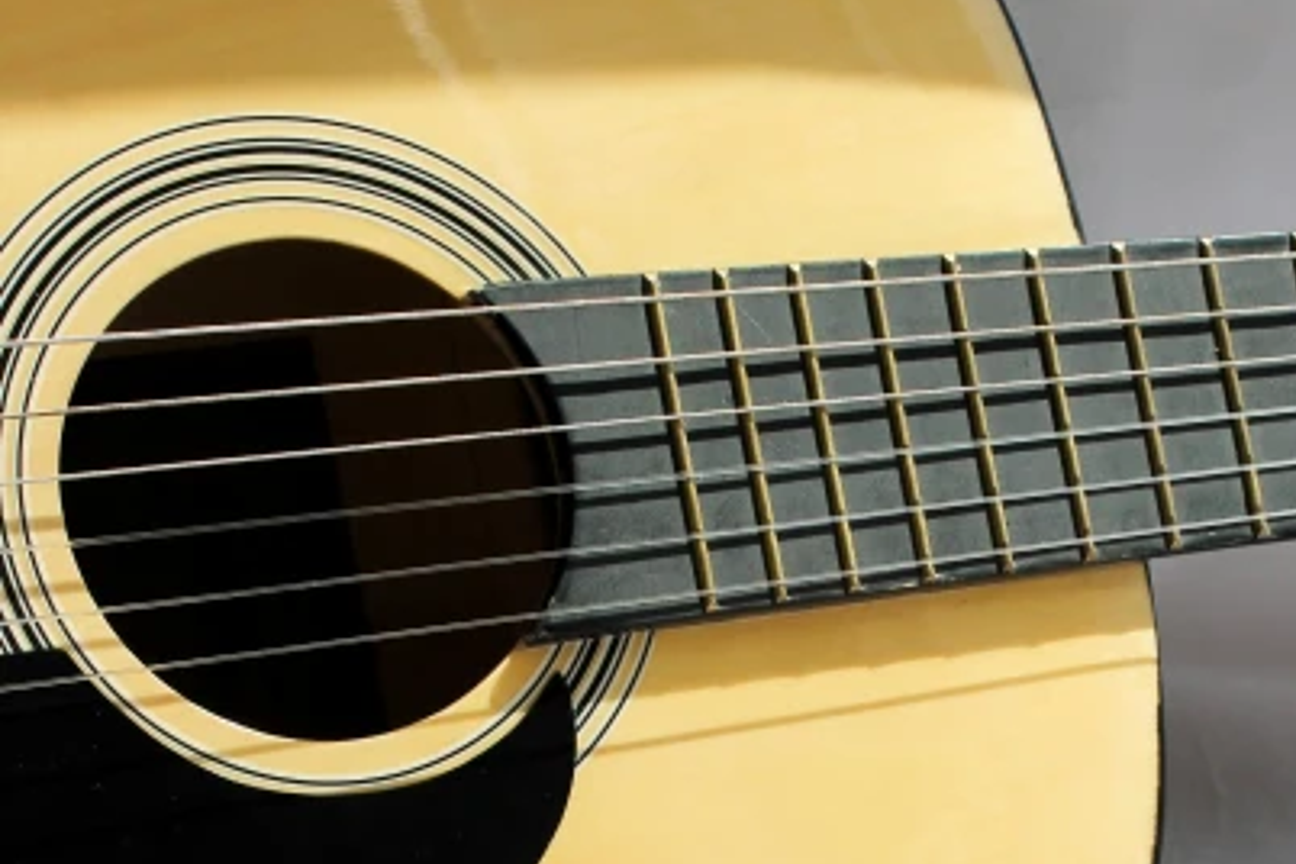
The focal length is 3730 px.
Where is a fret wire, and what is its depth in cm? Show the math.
Position in the image: (752, 446)
Edge pixels: (720, 272), (781, 601)
Size in pixels = √((781 - 720)² + (601 - 272)²) = 335 px
Physical size ≈ 6.2 cm
Depth = focal length × physical size / size in pixels = 3730 × 6.2 / 335 = 69.0 cm
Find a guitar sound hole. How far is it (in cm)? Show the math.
Position in the image: (307, 488)
Edge pixels: (127, 314), (494, 662)
Size in pixels = √((494 - 127)² + (662 - 314)²) = 506 px
Physical size ≈ 9.6 cm
Depth = focal length × physical size / size in pixels = 3730 × 9.6 / 506 = 70.8 cm
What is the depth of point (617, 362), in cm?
67.8
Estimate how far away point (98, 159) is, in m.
0.649
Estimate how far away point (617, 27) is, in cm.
69.5
